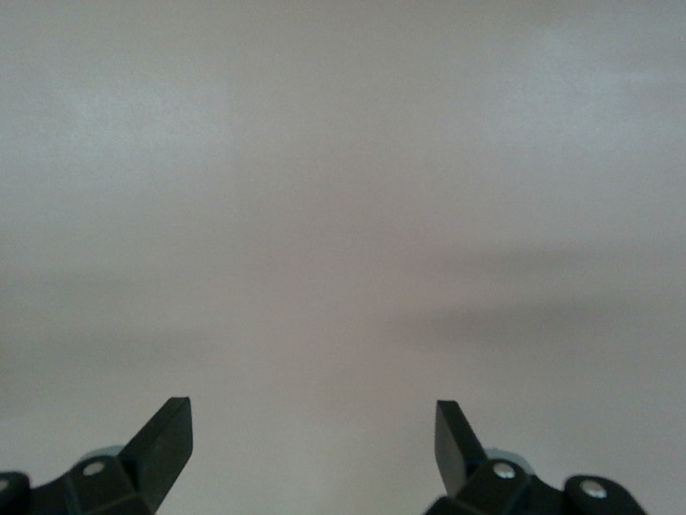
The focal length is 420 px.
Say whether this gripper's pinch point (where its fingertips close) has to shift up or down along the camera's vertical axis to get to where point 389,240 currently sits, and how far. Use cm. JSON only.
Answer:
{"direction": "up", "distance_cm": 8.2}

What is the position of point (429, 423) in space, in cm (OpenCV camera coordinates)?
(11.2, 21.9, 55.3)

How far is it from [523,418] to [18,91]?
2.415 feet

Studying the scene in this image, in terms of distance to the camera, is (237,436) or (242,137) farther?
(237,436)

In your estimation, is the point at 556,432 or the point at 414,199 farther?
the point at 556,432

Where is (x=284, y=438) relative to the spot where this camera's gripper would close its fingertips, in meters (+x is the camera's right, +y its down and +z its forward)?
(-0.071, 0.181, 0.391)

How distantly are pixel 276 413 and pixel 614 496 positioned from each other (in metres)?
0.503

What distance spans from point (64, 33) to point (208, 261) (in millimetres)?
294

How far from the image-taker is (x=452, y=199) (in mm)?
496

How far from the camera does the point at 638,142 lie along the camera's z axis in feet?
1.592

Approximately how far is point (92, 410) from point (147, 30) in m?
0.476

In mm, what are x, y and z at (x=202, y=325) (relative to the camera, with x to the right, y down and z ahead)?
(-181, 84, 522)

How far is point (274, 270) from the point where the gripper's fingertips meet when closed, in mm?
357

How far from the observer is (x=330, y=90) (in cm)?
47.0

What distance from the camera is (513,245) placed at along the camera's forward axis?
507mm

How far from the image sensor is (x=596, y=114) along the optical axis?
1.570ft

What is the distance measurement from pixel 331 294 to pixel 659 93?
1.473 ft

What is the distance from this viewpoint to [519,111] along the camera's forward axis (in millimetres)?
477

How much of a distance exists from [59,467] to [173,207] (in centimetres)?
39.5

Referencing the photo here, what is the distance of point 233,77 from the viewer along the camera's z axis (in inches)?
18.35

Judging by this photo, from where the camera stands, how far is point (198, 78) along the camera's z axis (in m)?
0.466

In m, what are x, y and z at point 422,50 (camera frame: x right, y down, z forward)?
(0.087, -0.234, 0.463)

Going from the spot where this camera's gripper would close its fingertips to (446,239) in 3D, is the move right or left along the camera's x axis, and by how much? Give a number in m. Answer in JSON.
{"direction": "right", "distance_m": 0.133}

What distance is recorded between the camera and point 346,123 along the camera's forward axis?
0.477m

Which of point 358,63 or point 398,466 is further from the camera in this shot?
point 398,466
